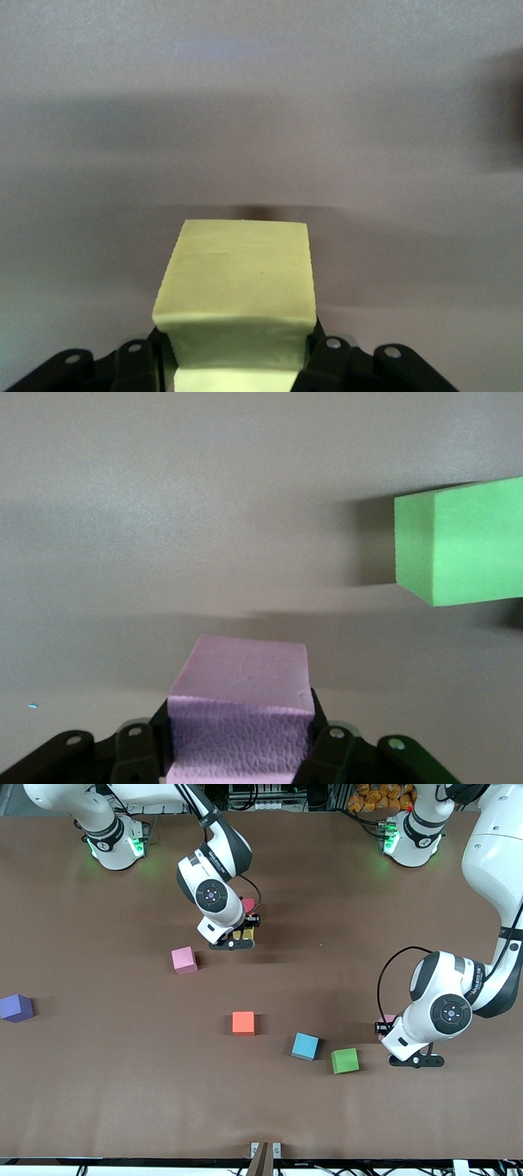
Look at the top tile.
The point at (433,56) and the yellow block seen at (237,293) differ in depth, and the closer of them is the yellow block seen at (237,293).
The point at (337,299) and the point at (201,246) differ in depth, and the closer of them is the point at (201,246).
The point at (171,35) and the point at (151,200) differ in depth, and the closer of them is the point at (171,35).
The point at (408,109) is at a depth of 6.6 inches.
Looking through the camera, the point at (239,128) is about 7.1 inches away.
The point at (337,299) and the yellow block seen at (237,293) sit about 4.9 inches from each other.
